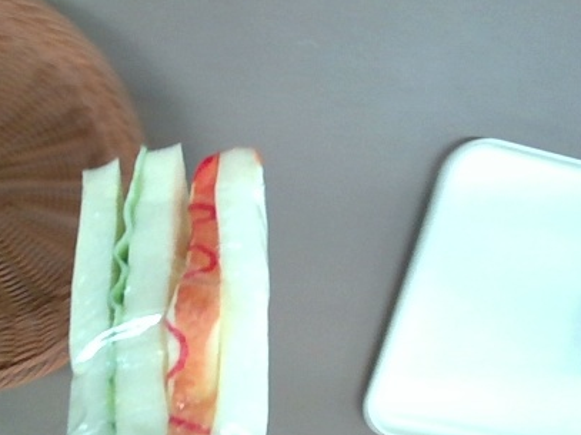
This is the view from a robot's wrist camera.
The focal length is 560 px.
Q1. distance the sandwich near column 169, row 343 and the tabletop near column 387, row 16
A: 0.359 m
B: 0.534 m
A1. A

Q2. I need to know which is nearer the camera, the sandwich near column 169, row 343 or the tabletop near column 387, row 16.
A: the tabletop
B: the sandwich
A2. B

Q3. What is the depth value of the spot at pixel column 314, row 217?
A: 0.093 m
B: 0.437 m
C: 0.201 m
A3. B

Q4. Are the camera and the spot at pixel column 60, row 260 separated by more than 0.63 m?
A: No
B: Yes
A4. A

